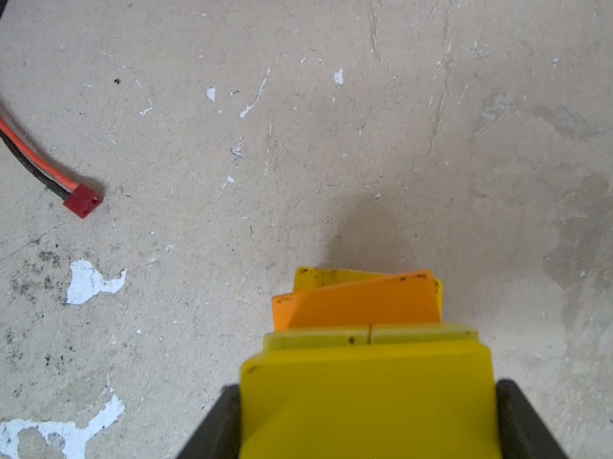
<question>How far would the fingers have to move in a straight line to touch the skewed orange block at (358, 303)?</question>
<answer>4.3 cm.</answer>
<question>Straight-line distance, gripper fingertips to the yellow block at (369, 419)?</question>
<answer>0.9 cm.</answer>
